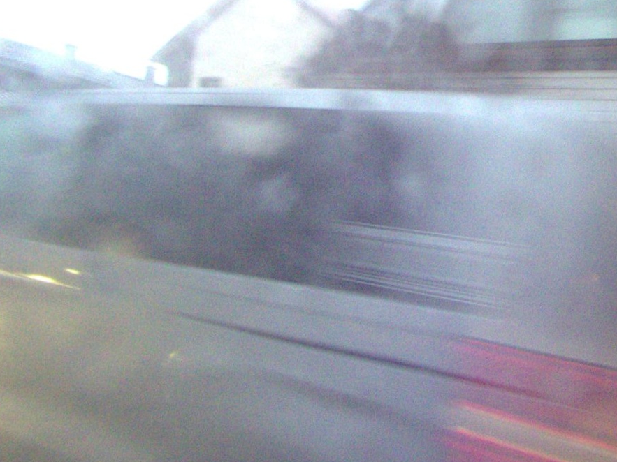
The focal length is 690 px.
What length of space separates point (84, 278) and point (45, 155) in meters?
0.66

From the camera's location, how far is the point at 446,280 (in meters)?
1.72

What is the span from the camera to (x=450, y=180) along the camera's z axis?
1.84 metres

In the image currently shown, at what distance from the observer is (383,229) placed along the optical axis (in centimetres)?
188

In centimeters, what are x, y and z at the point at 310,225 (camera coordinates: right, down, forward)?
(1, -1, 198)

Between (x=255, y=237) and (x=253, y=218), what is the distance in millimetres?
57

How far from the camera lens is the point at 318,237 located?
6.39 feet

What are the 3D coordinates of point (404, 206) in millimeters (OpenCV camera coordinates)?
(267, -64, 1893)

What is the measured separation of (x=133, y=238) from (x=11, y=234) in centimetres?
99

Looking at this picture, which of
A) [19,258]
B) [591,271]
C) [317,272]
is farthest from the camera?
[19,258]

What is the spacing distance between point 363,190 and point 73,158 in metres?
1.59

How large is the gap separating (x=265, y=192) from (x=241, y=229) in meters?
0.13

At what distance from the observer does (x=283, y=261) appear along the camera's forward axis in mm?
1983

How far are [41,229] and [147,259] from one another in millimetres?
680

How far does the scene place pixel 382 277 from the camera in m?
1.91

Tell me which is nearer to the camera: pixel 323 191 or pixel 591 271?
pixel 591 271

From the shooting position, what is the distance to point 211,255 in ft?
7.06

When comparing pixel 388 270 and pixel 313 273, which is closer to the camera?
pixel 388 270

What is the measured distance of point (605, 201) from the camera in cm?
161

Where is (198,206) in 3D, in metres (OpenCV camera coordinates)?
(-0.34, -0.07, 2.29)

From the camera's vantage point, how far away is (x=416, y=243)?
70.5 inches

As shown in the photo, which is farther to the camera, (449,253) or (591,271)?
(449,253)

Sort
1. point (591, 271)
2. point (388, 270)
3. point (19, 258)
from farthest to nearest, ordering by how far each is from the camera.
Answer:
1. point (19, 258)
2. point (388, 270)
3. point (591, 271)
